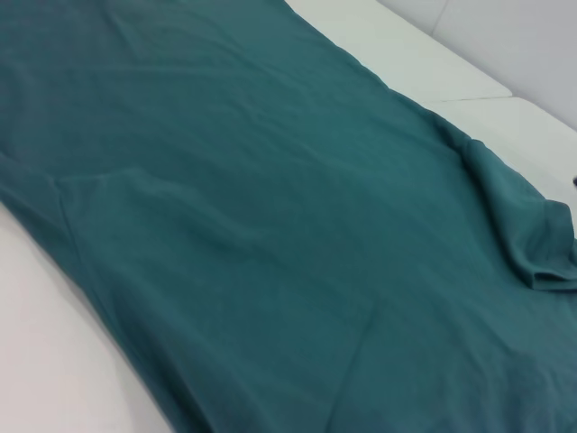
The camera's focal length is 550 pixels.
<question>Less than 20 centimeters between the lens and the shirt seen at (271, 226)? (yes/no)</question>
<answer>no</answer>
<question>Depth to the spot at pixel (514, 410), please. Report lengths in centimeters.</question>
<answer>Estimated at 32.8 centimeters.</answer>
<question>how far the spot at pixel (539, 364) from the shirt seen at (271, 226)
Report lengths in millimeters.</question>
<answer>The distance is about 201 millimeters.</answer>
